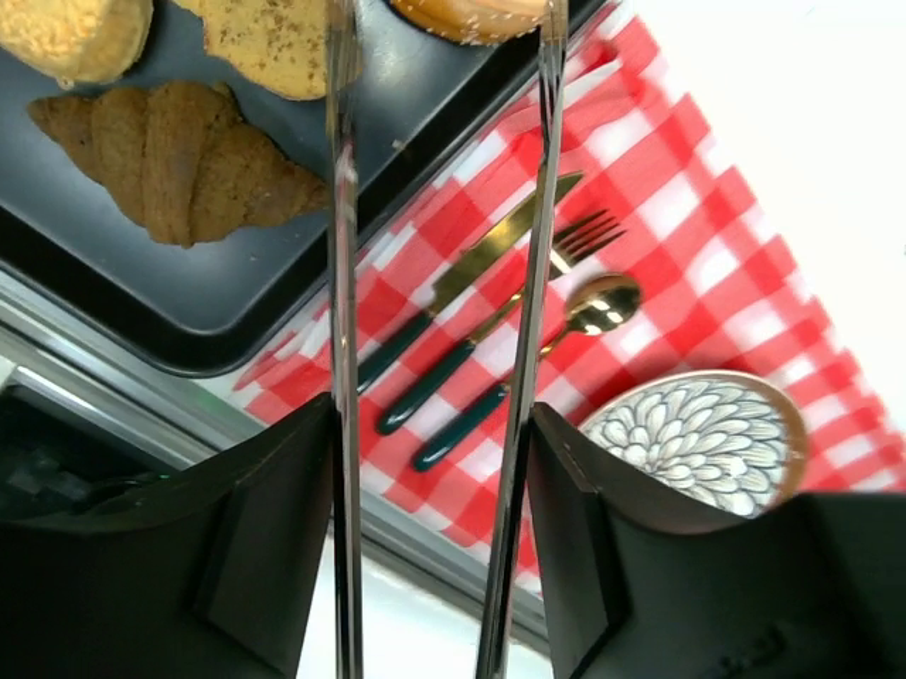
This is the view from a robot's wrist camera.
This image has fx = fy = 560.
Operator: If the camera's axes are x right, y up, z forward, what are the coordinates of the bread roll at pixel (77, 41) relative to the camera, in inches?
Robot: [-5.7, 4.6, 8.3]
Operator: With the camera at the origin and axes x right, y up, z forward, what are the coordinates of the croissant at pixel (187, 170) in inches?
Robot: [-4.2, 2.8, 8.8]
